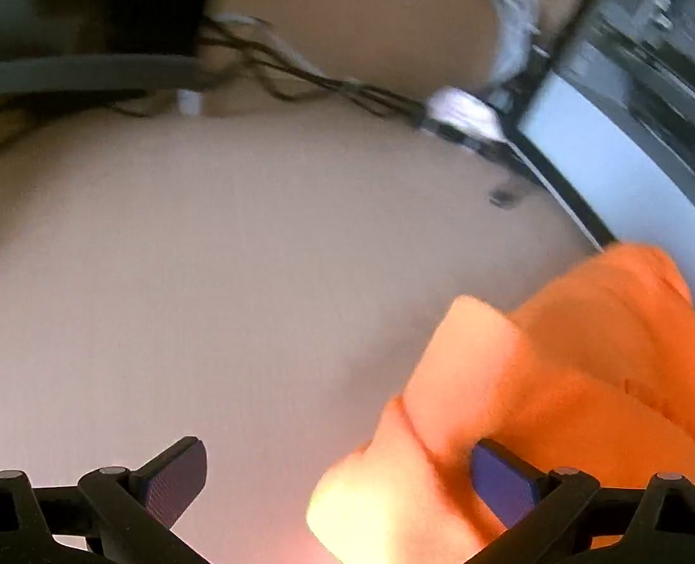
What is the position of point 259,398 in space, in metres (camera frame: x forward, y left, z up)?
(0.218, 0.042, -0.055)

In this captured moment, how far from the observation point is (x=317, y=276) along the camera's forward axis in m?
0.286

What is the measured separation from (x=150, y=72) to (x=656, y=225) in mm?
411

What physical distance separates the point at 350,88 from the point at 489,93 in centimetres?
17.4

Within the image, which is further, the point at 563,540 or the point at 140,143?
the point at 140,143

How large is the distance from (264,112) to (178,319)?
24.1 centimetres

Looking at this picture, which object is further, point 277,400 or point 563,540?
point 277,400

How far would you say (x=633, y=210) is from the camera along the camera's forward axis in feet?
1.265

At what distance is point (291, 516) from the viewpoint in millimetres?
183

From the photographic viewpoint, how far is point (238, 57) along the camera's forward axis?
417mm

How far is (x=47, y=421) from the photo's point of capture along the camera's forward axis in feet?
0.557

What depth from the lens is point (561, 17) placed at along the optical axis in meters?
0.450

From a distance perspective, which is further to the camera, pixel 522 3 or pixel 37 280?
pixel 522 3

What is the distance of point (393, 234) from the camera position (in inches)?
13.44

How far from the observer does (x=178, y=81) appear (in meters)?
0.206

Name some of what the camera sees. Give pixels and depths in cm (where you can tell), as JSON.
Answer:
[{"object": "orange garment", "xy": [601, 368]}, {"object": "beige table", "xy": [182, 266], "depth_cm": 25.6}]

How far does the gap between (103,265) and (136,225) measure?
0.123ft

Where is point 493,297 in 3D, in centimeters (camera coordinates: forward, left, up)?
(33.4, -10.6, -1.0)
